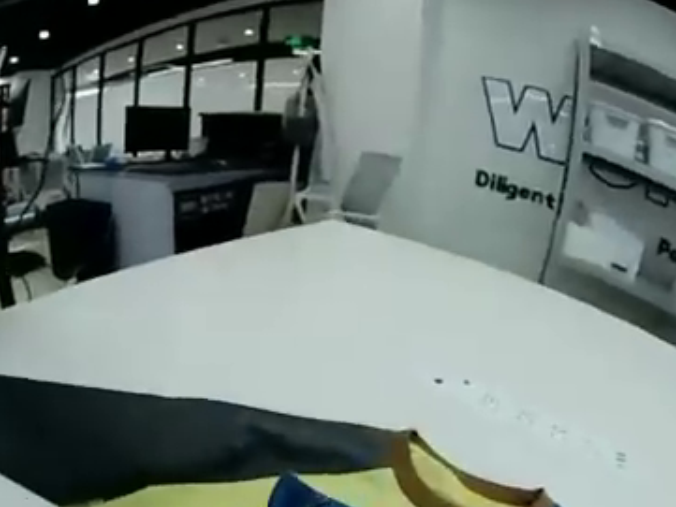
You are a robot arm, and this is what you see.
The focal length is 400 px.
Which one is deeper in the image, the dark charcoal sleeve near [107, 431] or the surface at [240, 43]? surface at [240, 43]
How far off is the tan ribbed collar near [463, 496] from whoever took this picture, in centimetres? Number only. 23
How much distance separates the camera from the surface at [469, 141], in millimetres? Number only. 2417
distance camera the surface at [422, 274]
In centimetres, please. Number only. 75
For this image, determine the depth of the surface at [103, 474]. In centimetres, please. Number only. 20
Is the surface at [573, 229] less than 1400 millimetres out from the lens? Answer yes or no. no
